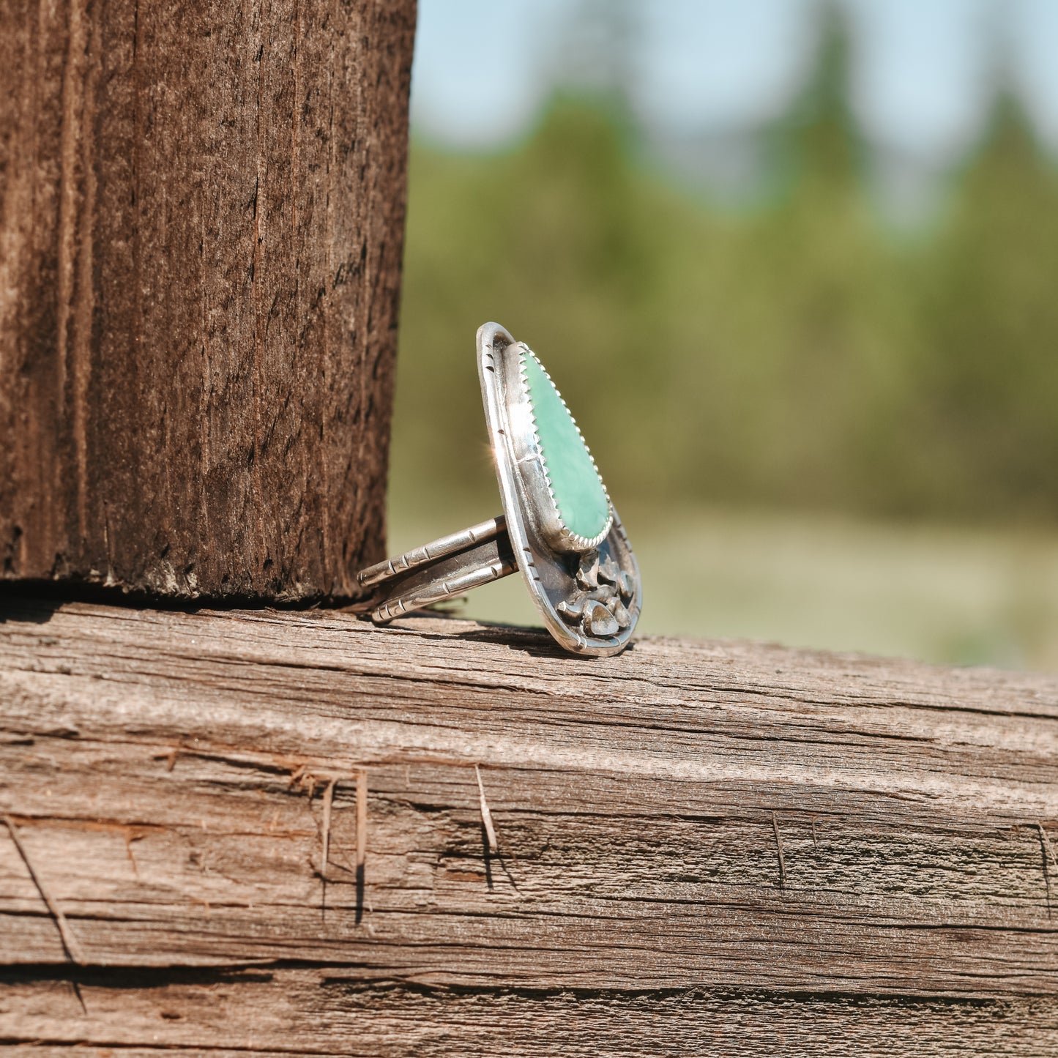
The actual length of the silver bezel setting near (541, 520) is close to 0.04 metres.
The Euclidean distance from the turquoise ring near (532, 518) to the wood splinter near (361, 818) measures 0.04 metres.
